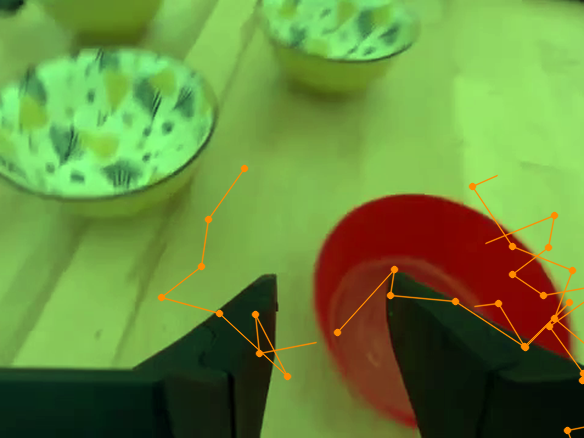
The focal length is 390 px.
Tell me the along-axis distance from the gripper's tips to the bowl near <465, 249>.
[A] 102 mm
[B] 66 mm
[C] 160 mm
A
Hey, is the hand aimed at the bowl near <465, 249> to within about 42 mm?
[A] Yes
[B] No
B
